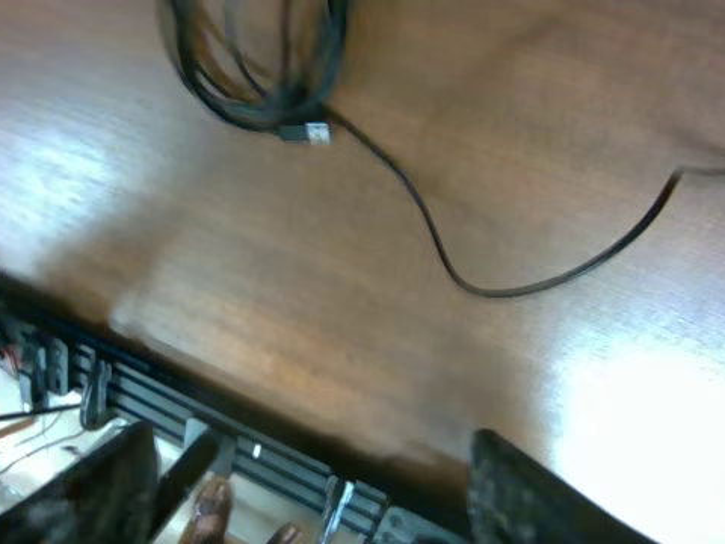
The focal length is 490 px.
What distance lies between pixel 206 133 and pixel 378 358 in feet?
0.638

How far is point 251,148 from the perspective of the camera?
1.033ft

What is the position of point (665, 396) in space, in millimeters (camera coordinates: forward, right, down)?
(302, 176, 73)

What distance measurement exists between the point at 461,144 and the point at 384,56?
0.065 metres

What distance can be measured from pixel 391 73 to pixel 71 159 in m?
0.257

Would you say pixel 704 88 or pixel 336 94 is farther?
pixel 336 94

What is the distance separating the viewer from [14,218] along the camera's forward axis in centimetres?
40.2

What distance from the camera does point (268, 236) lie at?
0.336 m

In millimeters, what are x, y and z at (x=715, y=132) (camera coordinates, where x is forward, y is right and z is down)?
(246, 166, -66)

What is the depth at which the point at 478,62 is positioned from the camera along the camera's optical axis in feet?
0.857

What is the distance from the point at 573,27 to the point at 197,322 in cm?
31.6

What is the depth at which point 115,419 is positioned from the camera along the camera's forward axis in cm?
43.2

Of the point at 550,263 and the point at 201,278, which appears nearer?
the point at 550,263

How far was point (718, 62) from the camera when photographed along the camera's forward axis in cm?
23.6

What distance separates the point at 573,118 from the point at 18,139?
15.70 inches

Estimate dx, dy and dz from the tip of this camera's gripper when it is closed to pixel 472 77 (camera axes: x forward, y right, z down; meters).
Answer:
(0.170, 0.066, -0.137)

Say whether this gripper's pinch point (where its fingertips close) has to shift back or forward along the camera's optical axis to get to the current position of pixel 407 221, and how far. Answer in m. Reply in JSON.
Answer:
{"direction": "forward", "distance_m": 0.210}

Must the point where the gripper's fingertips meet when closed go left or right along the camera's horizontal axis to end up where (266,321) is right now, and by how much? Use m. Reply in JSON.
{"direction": "left", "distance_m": 0.064}

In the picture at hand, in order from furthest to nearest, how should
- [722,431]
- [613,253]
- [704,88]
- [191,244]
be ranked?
[191,244], [722,431], [613,253], [704,88]

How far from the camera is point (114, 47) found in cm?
31.5

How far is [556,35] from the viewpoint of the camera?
0.248 meters

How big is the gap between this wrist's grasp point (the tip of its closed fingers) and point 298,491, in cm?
34.2

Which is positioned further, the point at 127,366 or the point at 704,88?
the point at 127,366

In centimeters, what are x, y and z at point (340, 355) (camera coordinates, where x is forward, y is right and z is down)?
(35.7, -1.7, 6.1)

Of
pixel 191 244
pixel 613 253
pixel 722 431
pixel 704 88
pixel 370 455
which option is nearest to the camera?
pixel 704 88

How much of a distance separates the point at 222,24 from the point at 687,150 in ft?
0.859

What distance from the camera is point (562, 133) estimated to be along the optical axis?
264 mm
